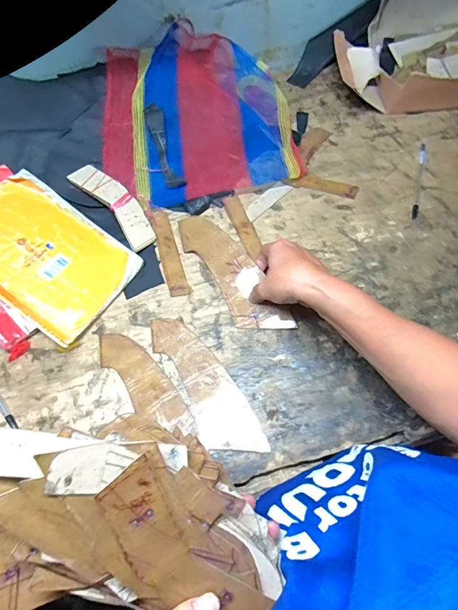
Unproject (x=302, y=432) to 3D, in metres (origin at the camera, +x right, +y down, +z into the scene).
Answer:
(0.080, 0.138, 0.405)

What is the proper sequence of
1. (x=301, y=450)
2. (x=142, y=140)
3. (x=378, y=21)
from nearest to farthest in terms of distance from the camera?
(x=301, y=450) → (x=142, y=140) → (x=378, y=21)

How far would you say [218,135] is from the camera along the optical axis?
553 millimetres

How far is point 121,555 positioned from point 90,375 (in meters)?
0.242

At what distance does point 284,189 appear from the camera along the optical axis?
0.542 meters

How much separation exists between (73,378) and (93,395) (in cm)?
3.4

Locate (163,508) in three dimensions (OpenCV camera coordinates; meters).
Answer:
(-0.041, 0.127, 0.231)

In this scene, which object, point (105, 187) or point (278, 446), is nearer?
point (278, 446)

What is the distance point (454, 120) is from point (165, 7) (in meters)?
0.469

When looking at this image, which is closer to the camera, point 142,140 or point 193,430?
point 193,430

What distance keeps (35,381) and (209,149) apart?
0.394 m

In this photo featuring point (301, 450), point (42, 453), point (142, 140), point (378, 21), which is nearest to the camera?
point (42, 453)

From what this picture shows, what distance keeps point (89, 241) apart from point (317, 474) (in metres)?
0.381

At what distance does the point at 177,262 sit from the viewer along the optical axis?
0.498 metres

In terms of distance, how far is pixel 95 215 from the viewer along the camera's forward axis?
51.2 cm

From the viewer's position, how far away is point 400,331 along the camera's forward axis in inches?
13.32

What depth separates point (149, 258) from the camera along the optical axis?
499 millimetres

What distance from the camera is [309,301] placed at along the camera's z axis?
0.374 metres

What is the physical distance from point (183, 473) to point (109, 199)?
396mm

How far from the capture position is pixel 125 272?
48.2 centimetres

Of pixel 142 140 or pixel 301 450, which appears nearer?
pixel 301 450

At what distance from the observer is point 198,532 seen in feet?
0.794

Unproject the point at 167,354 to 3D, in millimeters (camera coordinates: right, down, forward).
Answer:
(-74, 59, 445)
